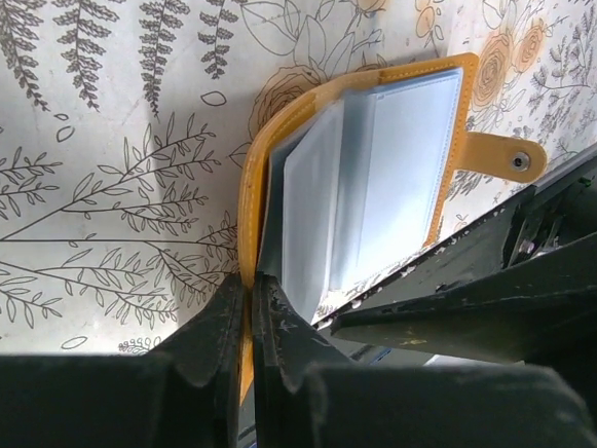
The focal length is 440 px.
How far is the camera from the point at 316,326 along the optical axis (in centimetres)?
23.6

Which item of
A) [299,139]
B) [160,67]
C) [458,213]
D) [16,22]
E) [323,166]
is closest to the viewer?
[16,22]

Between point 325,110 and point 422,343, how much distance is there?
0.09m

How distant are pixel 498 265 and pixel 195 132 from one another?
0.35m

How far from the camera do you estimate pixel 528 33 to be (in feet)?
0.86

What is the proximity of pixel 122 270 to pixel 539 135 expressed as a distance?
323 mm

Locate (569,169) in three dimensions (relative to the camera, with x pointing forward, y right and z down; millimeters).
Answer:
(432, 250, -51)

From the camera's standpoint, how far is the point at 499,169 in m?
0.23

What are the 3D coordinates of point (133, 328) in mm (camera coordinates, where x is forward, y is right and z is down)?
(150, -58, 37)

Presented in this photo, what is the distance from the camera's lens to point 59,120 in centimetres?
10.6

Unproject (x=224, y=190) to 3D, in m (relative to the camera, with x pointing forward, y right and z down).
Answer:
(0.154, -0.026, -0.012)

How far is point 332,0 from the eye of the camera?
0.15m

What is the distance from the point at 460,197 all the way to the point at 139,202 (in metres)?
0.22

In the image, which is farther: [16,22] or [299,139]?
[299,139]

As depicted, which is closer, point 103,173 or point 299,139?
point 103,173

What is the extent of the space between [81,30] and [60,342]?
0.09 m

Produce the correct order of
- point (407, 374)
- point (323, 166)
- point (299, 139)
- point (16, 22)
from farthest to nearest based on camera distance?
point (323, 166) > point (299, 139) > point (16, 22) > point (407, 374)

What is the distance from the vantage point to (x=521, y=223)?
0.38 metres

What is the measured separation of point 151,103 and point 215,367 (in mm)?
82

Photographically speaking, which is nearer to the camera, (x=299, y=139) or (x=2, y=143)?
(x=2, y=143)

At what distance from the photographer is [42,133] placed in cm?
10.5

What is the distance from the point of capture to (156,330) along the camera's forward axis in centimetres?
15.8

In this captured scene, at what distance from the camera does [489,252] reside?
0.38 meters
